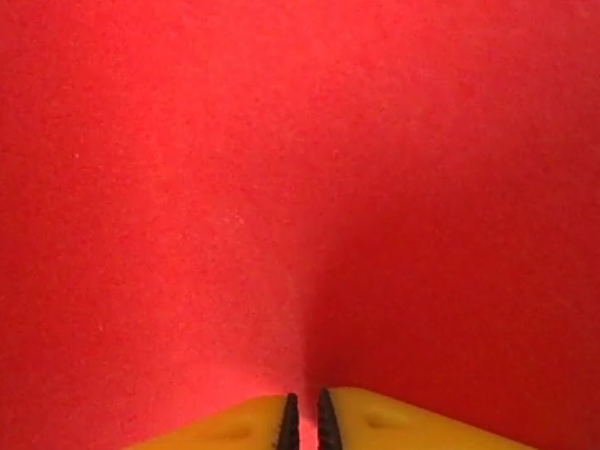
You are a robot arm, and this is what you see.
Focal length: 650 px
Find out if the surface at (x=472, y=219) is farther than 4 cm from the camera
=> yes
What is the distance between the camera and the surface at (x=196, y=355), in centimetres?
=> roughly 10.0 cm
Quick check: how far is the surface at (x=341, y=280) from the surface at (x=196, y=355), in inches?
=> roughly 1.2 in
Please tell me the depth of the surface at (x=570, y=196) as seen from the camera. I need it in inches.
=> roughly 2.4 in
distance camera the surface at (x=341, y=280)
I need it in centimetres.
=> roughly 8.3 cm
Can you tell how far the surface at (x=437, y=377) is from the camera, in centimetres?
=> roughly 7.9 cm
